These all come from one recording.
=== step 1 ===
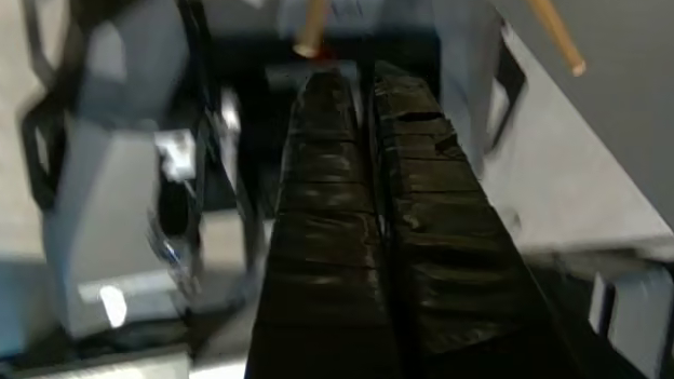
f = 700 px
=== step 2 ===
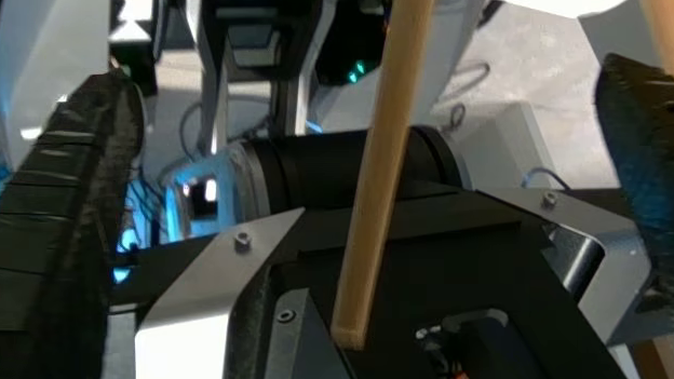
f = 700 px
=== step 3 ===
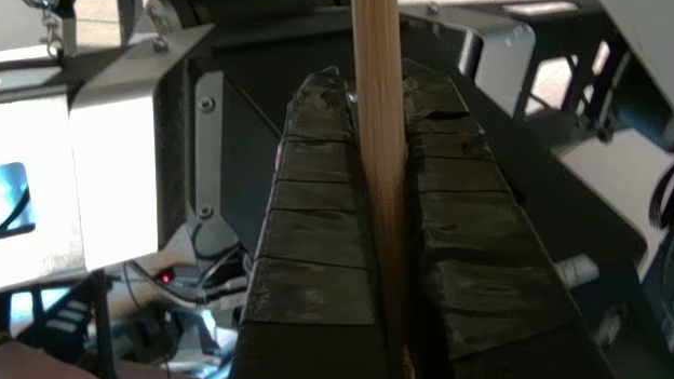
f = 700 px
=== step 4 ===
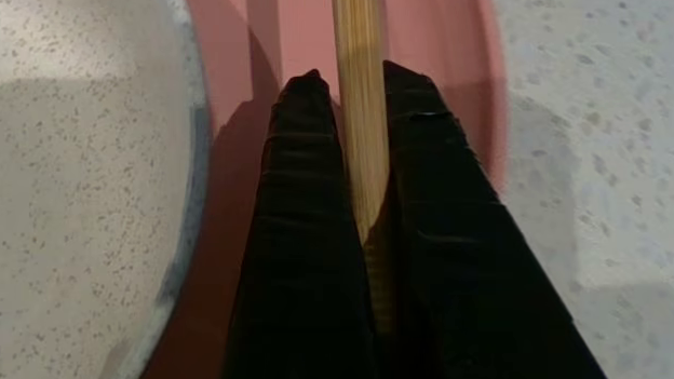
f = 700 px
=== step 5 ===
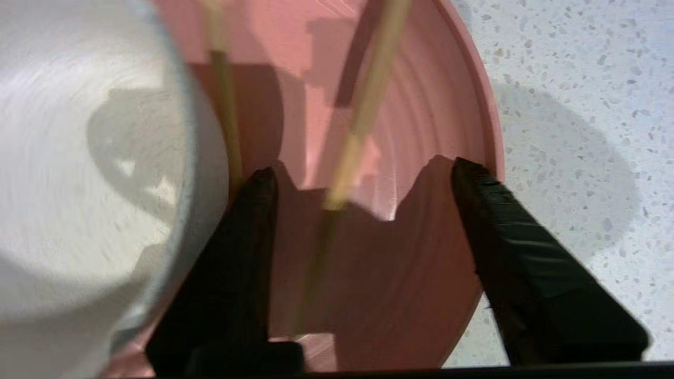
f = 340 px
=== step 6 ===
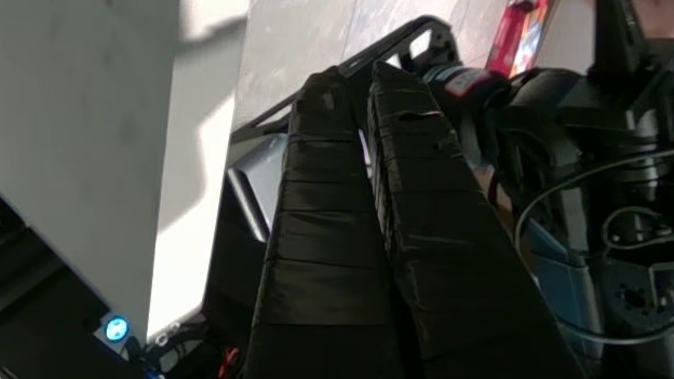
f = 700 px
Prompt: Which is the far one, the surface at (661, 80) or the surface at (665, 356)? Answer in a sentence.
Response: The surface at (665, 356) is farther.

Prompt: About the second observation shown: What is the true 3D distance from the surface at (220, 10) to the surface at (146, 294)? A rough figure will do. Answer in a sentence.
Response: I'd say 42 centimetres.

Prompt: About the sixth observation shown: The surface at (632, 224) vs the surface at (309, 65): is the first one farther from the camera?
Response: no

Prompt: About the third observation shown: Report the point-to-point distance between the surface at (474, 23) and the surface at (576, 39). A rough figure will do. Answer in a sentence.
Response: They're about 11 centimetres apart.

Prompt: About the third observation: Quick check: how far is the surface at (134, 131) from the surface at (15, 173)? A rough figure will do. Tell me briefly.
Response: Just about 7 centimetres.

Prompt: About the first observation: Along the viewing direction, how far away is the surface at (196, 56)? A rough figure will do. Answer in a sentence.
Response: Its depth is about 64 centimetres.

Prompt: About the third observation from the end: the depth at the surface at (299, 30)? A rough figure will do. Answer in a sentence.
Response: I'd estimate 15 centimetres.

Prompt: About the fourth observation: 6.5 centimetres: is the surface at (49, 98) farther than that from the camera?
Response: yes

